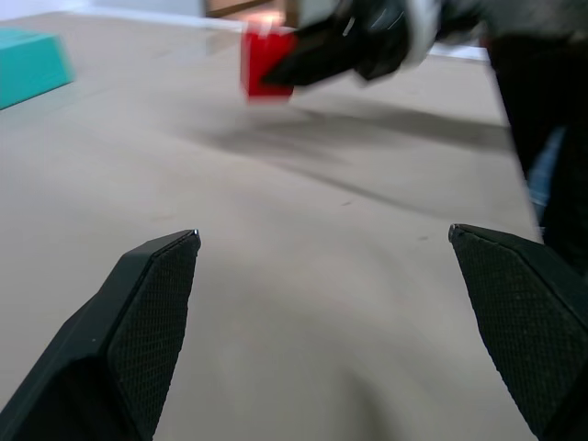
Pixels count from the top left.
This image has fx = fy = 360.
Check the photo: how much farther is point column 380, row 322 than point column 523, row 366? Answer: 7.9 cm.
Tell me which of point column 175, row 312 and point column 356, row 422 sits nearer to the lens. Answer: Point column 175, row 312.
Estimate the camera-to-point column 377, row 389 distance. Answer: 12.7 cm.
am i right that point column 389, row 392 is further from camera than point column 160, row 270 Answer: Yes.
